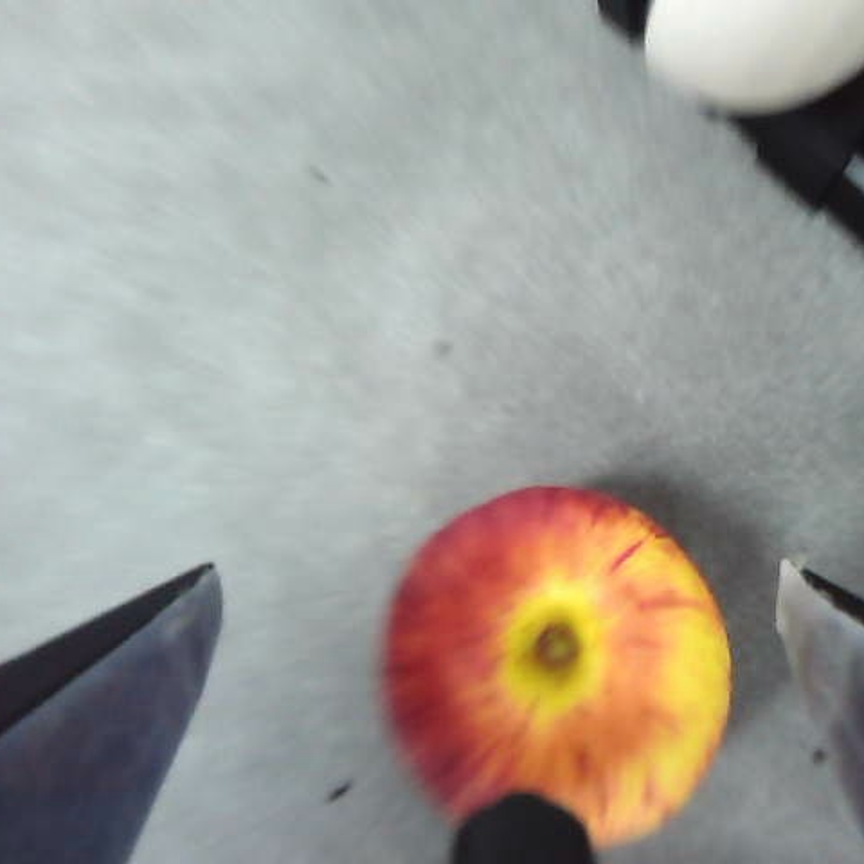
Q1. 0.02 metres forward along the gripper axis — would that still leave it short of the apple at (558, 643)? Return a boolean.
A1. false

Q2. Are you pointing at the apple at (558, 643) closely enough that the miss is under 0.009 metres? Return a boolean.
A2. false

